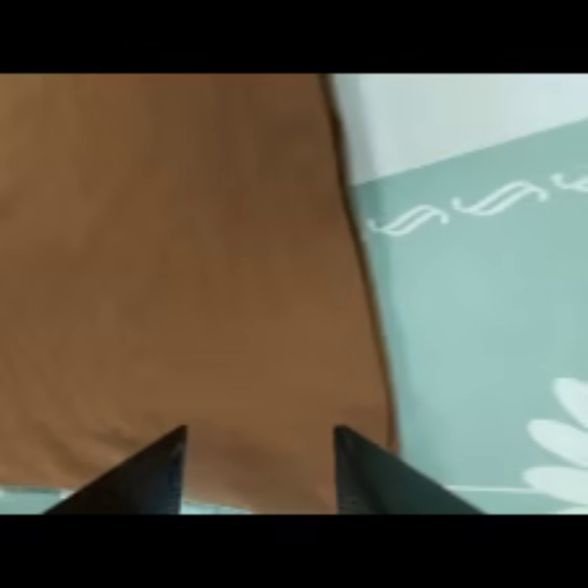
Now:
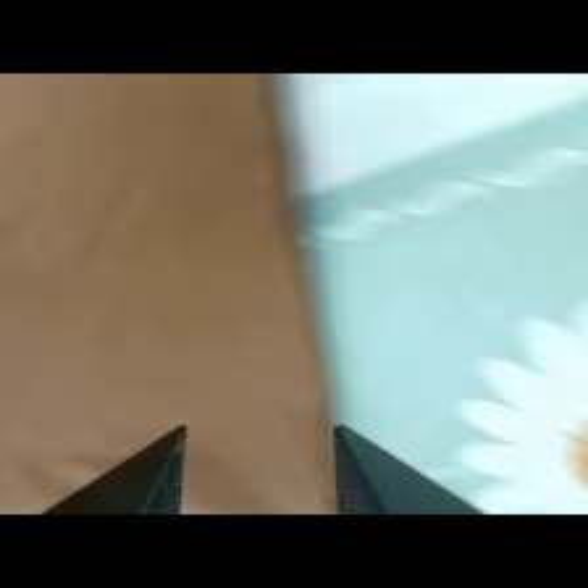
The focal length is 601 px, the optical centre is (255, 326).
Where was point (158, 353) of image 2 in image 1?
[190, 340]
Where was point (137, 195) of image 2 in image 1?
[179, 174]
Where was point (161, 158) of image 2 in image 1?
[208, 137]
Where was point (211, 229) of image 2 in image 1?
[258, 217]
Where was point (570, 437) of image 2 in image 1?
out of view
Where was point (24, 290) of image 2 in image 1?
[48, 263]
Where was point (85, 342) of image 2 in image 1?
[110, 322]
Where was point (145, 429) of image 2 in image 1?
[170, 416]
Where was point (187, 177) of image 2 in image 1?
[236, 159]
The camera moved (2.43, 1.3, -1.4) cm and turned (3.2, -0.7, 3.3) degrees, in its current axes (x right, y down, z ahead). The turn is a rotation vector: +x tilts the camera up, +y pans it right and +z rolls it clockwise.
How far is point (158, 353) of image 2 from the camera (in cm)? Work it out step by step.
Match in image 1: (190, 340)
Lens distortion: small
Without the rotation = (190, 340) rotated by (-3.2, 0.7, -3.3) degrees = (199, 377)
Disparity in x = 199 − 158 = 41 px
Pixels from centre = 199 − 255 = -56 px
Depth = (focal length × move right − pixels from centre × move ahead) ÷ disparity = (601 × 2.43 − (-56) × (-1.4)) ÷ 41 = (1460.43 − 78.4) ÷ 41 = 1382.03 ÷ 41 = 33.7 cm
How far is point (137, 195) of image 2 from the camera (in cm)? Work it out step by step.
Match in image 1: (179, 174)
Lens distortion: small
Without the rotation = (179, 174) rotated by (-3.2, 0.7, -3.3) degrees = (180, 214)
Disparity in x = 180 − 137 = 43 px
Pixels from centre = 180 − 255 = -75 px
Depth = (focal length × move right − pixels from centre × move ahead) ÷ disparity = (601 × 2.43 − (-75) × (-1.4)) ÷ 43 = (1460.43 − 105) ÷ 43 = 1355.43 ÷ 43 = 31.5 cm
